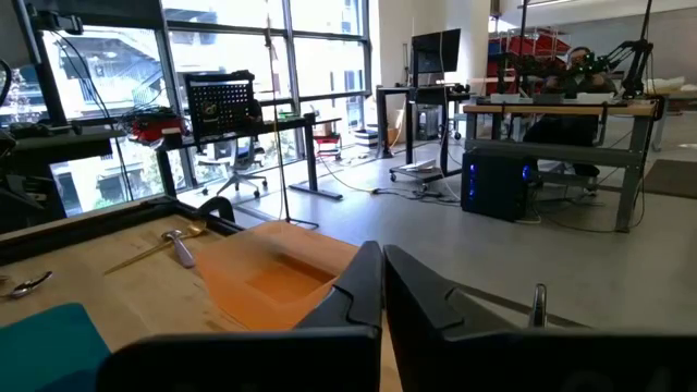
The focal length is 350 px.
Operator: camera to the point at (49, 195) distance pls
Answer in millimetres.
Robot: around 538 mm
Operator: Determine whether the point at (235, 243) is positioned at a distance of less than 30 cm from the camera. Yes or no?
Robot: no
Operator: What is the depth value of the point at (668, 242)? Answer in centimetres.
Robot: around 231.0 cm
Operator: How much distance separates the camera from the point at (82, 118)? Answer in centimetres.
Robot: around 301.9 cm
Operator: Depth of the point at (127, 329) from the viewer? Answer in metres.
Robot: around 0.392 m
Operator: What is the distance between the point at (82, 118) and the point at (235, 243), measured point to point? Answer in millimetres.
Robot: around 3467 mm
